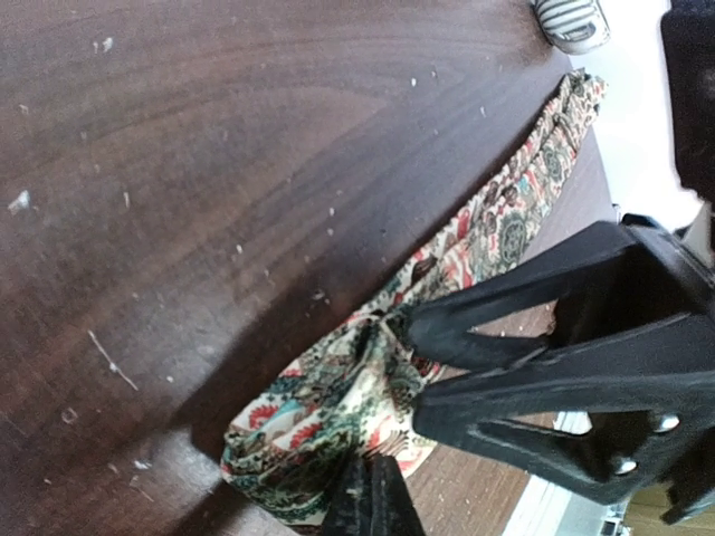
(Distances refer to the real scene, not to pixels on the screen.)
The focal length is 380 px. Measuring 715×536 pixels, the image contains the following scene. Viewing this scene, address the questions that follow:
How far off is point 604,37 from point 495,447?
0.447m

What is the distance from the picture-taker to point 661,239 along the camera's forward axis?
102 millimetres

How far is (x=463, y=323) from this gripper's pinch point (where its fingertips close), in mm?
49

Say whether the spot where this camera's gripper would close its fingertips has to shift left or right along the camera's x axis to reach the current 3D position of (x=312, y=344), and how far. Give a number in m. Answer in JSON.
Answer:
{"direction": "left", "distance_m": 0.018}

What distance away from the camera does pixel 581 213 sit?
0.350 m

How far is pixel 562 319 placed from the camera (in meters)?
0.120

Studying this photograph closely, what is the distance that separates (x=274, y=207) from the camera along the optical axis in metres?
0.108

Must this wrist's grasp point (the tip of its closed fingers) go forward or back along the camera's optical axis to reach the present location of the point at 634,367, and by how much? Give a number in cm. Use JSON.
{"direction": "back", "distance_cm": 2.6}

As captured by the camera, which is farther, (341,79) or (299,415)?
(341,79)

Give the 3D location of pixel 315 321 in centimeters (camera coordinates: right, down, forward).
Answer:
(-1.6, 1.3, 11.6)

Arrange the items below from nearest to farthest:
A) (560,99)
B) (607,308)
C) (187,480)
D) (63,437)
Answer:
(63,437) → (187,480) → (607,308) → (560,99)

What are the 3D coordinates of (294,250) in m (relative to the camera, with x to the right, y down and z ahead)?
(-0.022, -0.008, 0.112)

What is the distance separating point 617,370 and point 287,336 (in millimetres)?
88

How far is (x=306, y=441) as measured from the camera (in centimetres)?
8.2

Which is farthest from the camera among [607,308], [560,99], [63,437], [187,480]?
[560,99]

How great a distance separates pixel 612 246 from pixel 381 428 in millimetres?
87

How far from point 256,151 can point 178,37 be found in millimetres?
44

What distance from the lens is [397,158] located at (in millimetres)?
147

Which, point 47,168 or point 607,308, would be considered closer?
point 47,168

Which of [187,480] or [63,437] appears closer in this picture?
[63,437]

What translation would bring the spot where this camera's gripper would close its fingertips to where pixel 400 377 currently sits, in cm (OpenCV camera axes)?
(0.8, -2.5, 0.6)

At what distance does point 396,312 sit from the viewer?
0.129 metres

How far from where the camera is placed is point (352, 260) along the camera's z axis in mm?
128

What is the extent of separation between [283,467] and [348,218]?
82 millimetres

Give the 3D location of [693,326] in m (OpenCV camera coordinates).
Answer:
(0.078, 0.012, 0.066)

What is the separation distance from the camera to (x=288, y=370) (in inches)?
4.05

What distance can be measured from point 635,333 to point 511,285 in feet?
0.125
